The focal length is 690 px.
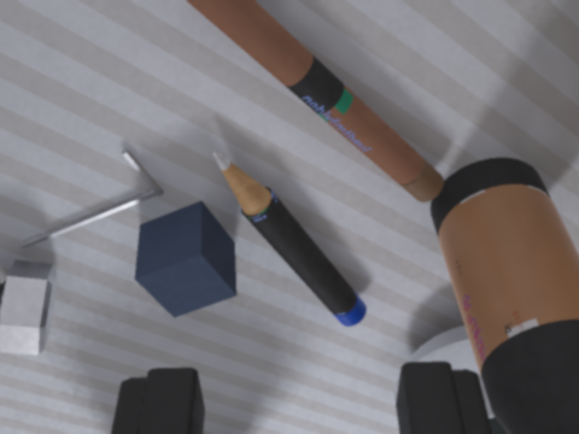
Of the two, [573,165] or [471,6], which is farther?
[573,165]

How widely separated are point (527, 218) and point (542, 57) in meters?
0.05

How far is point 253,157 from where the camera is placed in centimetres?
24.7

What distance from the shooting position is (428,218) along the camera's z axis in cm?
27.7

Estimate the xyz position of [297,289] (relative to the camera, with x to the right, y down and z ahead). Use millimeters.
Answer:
(3, 32, 303)

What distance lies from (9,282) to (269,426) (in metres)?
0.19

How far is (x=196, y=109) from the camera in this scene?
0.23 m

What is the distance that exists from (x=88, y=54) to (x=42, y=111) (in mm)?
28

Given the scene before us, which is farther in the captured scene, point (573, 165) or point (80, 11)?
point (573, 165)

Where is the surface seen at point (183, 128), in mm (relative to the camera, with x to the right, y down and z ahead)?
(-36, -30, 235)

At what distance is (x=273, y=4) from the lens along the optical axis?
205 mm

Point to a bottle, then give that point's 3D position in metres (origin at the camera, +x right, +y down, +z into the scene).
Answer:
[531, 306], at (0.074, 0.028, 0.210)

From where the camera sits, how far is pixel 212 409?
371 mm

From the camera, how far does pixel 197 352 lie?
33.2cm

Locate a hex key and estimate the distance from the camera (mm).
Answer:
[106, 210], 257 mm

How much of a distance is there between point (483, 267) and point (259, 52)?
0.333 feet

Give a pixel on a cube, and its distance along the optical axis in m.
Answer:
[186,259], 0.243 m

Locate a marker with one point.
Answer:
[322, 92]

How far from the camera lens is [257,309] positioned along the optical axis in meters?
0.31

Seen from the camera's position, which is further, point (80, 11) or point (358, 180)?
point (358, 180)

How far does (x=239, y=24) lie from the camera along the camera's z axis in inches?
7.65
